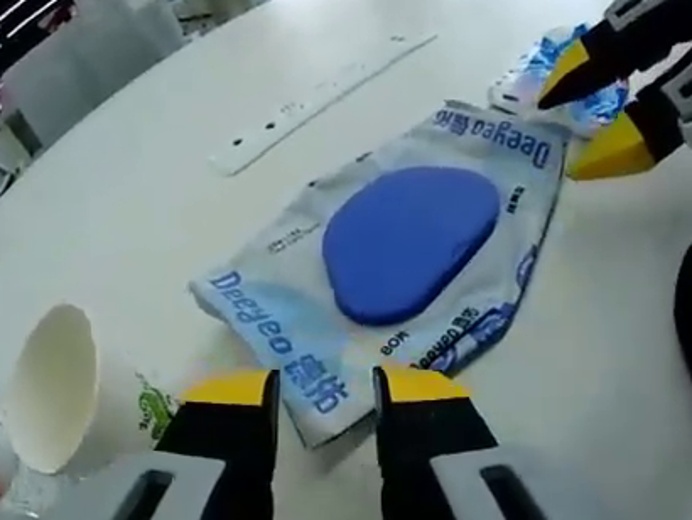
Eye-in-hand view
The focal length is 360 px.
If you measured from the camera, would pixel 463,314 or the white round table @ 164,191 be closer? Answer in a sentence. Looking at pixel 463,314 and the white round table @ 164,191, what sits nearer the lens is pixel 463,314.
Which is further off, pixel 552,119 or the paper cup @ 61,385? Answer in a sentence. Comparing the paper cup @ 61,385 and pixel 552,119, the more distant object is pixel 552,119.
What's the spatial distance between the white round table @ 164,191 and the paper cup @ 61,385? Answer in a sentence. The 3D distance between the white round table @ 164,191 and the paper cup @ 61,385 comes to 22.2 cm.
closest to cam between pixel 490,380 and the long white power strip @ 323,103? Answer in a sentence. When pixel 490,380 and the long white power strip @ 323,103 are compared by distance to the camera, the closer is pixel 490,380.
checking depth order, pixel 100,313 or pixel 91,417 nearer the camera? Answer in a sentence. From the camera's viewpoint, the closer of pixel 100,313 and pixel 91,417 is pixel 91,417.
